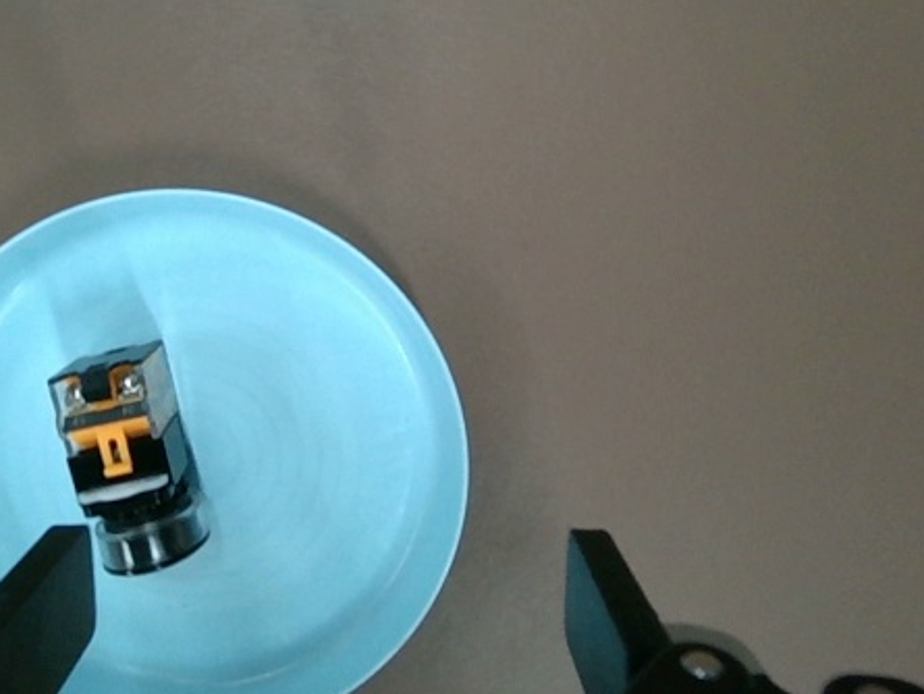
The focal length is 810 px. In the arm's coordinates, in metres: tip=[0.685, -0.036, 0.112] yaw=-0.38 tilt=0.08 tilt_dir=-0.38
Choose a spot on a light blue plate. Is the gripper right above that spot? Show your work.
Light blue plate: at (324, 426)
Where the gripper would land: (325, 422)
Error right in the image ≈ 0.000 m
Error up in the image ≈ -0.002 m
Image right, in the arm's axes = (cos(yaw), sin(yaw)) = (cos(-0.38), sin(-0.38)) = (0.929, -0.371)
Image up, in the arm's axes = (-sin(yaw), cos(yaw)) = (0.371, 0.929)
Move = error right × image right + error up × image up = 0.000 × (0.929, -0.371) + (-0.002) × (0.371, 0.929) = (-0.001, -0.002) m
Target = tip + move = (0.685, -0.036) + (-0.001, -0.002) = (0.684, -0.038) m
Distance to move = √((-0.001)² + (-0.002)²) = 0.002 m
Lined up (within 0.02 m)? 0.002 < 0.02, so yes
